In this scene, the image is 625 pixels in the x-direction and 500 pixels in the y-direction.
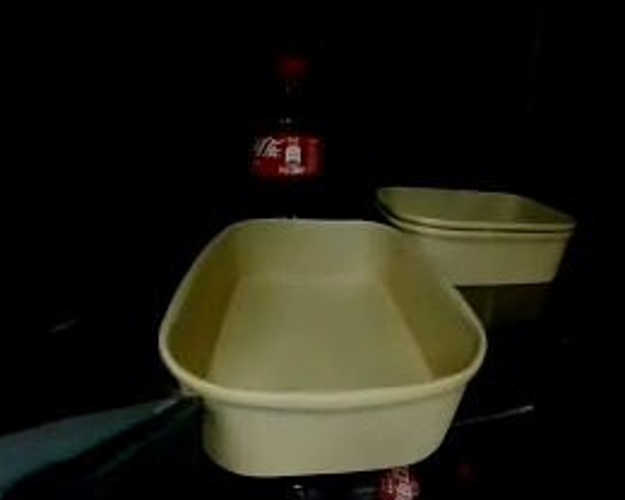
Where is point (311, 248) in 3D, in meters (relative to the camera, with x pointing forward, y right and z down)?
(0.221, -0.001, -0.001)

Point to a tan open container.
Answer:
(323, 337)

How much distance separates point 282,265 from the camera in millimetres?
219

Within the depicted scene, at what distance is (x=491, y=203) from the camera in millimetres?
347

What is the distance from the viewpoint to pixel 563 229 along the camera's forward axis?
251 mm

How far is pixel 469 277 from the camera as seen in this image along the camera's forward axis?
264mm

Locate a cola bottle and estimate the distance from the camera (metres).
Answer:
(289,152), 0.256 metres

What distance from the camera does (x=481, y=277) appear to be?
265 mm

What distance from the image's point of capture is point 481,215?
1.142 feet

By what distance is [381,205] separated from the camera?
0.943 ft

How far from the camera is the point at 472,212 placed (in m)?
0.348
